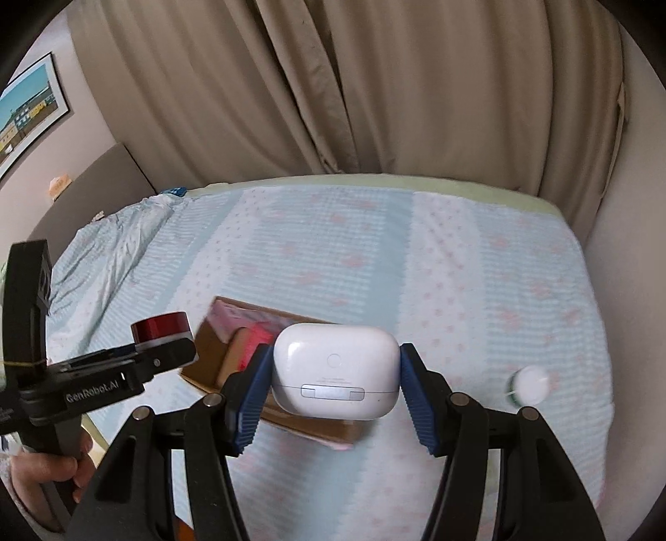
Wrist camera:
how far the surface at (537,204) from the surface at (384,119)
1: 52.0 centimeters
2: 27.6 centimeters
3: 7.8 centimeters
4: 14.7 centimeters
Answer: 1
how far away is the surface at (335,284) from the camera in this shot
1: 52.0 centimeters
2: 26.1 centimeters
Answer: 1
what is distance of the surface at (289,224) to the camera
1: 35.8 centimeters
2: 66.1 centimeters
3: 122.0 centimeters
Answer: 2
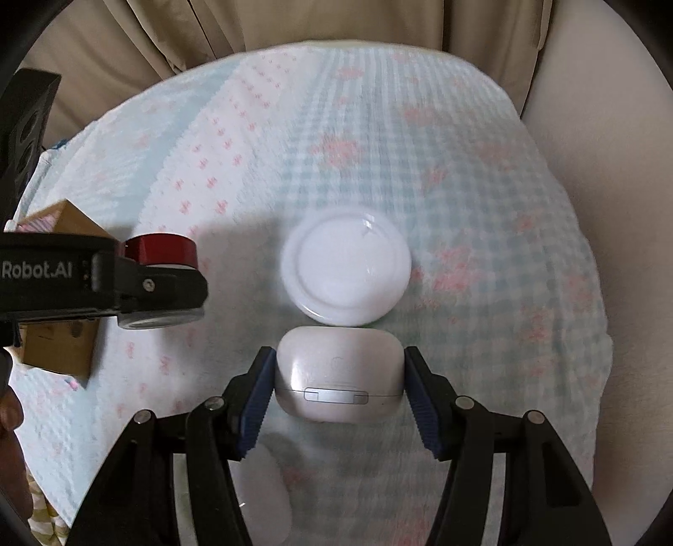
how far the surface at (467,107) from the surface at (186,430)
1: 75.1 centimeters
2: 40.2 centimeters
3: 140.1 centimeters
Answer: 2
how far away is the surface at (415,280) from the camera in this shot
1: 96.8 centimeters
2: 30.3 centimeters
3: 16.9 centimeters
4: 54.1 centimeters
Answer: 3
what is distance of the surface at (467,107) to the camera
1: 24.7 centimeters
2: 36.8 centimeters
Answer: 1
